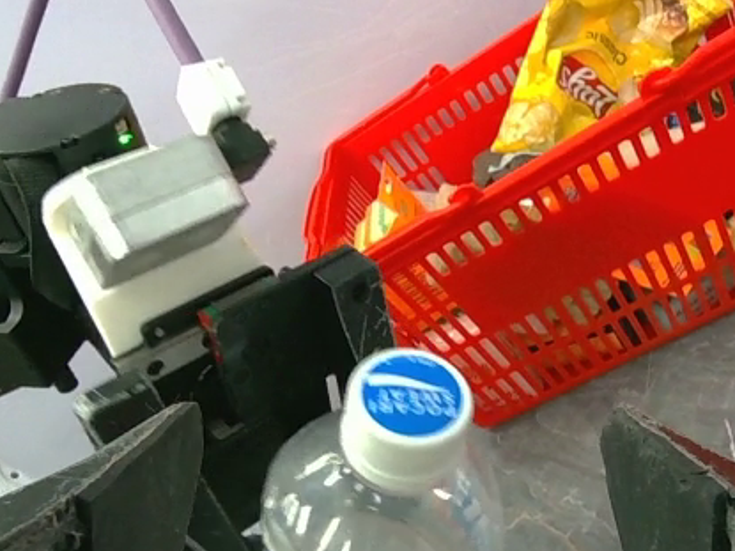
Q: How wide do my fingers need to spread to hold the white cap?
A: 2.9 centimeters or so.
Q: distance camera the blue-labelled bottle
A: 17.8 centimeters or so.
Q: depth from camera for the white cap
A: 16.2 centimeters from the camera.
